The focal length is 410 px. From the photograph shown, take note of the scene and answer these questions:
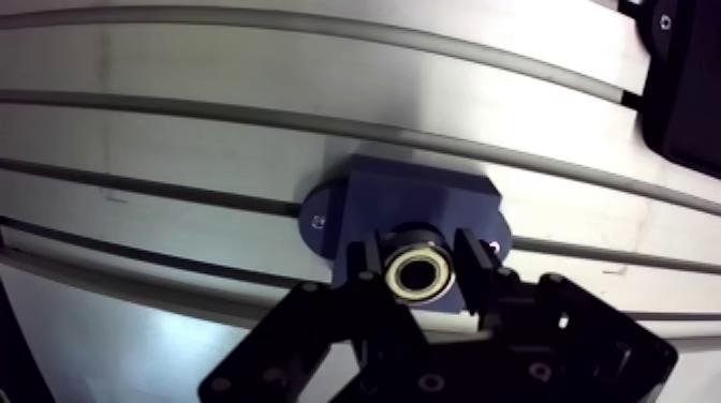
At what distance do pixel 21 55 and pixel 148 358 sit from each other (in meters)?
0.232

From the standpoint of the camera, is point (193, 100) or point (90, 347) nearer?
point (193, 100)

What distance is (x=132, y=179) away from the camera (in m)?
0.226

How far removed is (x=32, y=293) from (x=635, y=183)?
43.9 cm

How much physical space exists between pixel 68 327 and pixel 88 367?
0.046 meters

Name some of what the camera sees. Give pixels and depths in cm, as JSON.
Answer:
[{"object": "table", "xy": [215, 87], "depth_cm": 19.6}, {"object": "small round bearing", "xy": [418, 275], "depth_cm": 17.7}, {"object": "housing", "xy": [418, 197], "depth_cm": 19.1}]

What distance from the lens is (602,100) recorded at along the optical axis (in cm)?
18.8

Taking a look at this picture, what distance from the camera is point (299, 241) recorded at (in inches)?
9.20

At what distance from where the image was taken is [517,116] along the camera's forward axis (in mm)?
196

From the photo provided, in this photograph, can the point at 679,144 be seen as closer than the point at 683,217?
Yes

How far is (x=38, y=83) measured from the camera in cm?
19.4

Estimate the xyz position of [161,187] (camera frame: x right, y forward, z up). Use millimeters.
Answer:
(-109, 228, 11)

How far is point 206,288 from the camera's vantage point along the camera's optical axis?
0.254 metres

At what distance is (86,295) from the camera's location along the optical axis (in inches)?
9.65

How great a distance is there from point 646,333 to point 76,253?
32.1 cm

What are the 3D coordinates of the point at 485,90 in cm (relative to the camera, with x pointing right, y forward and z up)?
(7.0, 19.2, 5.7)

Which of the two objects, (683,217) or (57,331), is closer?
(683,217)

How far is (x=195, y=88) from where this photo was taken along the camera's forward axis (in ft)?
0.644
